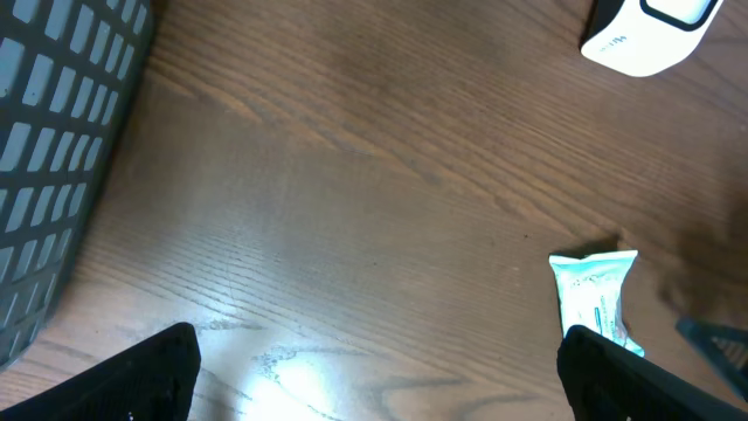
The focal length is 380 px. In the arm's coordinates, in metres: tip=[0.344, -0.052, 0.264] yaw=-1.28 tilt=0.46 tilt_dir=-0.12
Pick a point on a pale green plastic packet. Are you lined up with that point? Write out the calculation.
Pale green plastic packet: at (590, 276)
Where the gripper would land: (318, 234)
Offset right in the picture ≈ 0.303 m
Offset up in the picture ≈ -0.048 m
Picture right, in the arm's axes = (cos(yaw), sin(yaw)) = (cos(-1.28), sin(-1.28)) = (0.287, -0.958)
Picture up, in the arm's axes = (-sin(yaw), cos(yaw)) = (0.958, 0.287)
Move = offset right × picture right + offset up × picture up = 0.303 × (0.287, -0.958) + (-0.048) × (0.958, 0.287) = (0.041, -0.304) m
Target = tip + move = (0.344, -0.052) + (0.041, -0.304) = (0.385, -0.356) m
Length of the move = √(0.041² + (-0.304)²) = 0.307 m
Lined up (within 0.02 m)? 0.307 ≥ 0.02, so no
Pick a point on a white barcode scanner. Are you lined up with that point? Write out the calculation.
White barcode scanner: at (645, 33)
Where the gripper would land: (318, 234)
Offset right in the picture ≈ 0.297 m
Offset up in the picture ≈ 0.194 m
Picture right, in the arm's axes = (cos(yaw), sin(yaw)) = (cos(-1.28), sin(-1.28)) = (0.287, -0.958)
Picture up, in the arm's axes = (-sin(yaw), cos(yaw)) = (0.958, 0.287)
Move = offset right × picture right + offset up × picture up = 0.297 × (0.287, -0.958) + 0.194 × (0.958, 0.287) = (0.271, -0.229) m
Target = tip + move = (0.344, -0.052) + (0.271, -0.229) = (0.615, -0.281) m
Length of the move = √(0.271² + (-0.229)²) = 0.355 m
Lined up (within 0.02 m)? 0.355 ≥ 0.02, so no
